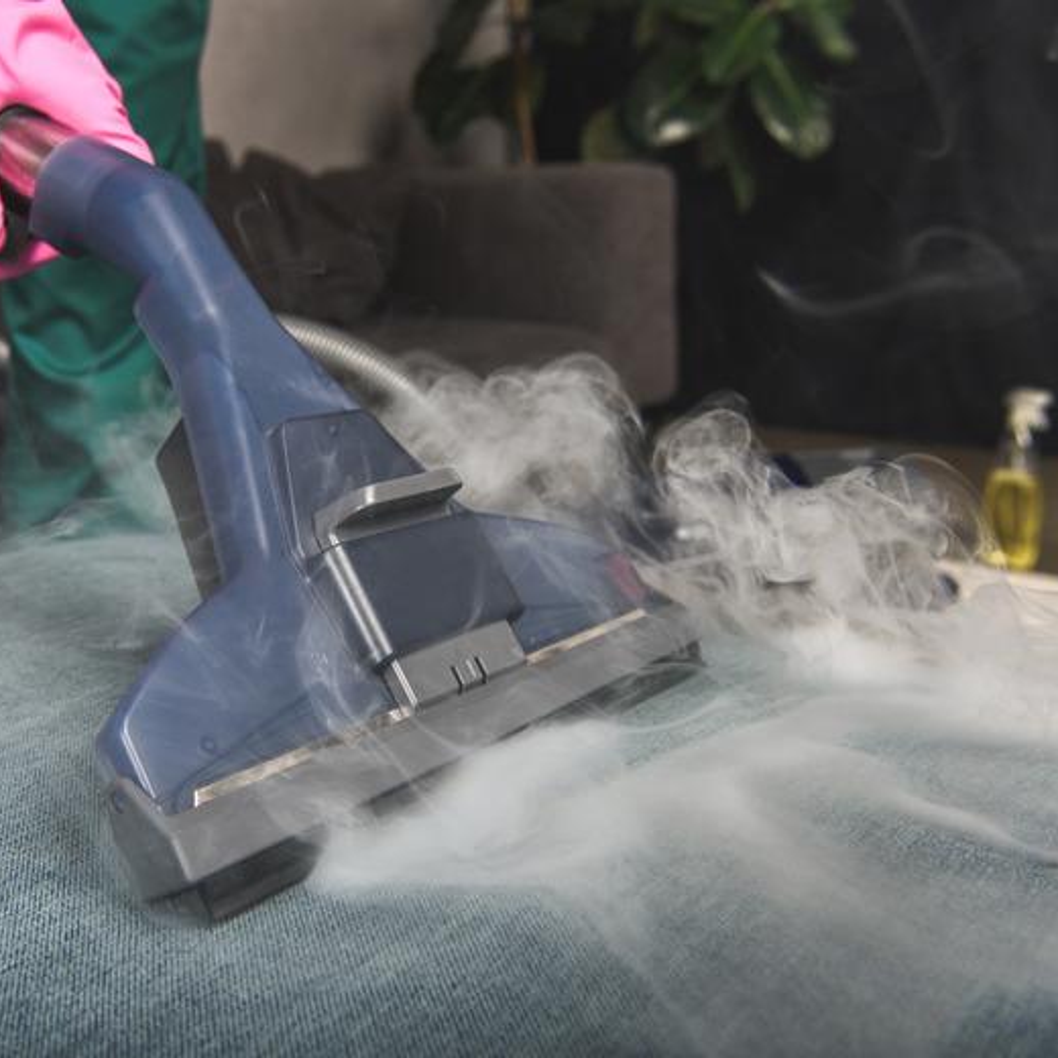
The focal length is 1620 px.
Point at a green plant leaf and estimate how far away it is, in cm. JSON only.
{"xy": [662, 94], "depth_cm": 248.1}
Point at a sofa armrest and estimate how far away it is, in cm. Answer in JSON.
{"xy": [550, 257], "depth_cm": 220.8}
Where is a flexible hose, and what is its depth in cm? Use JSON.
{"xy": [353, 357], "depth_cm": 122.7}
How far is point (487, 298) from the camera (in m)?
2.26
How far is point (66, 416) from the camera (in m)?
1.35
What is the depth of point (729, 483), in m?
1.09
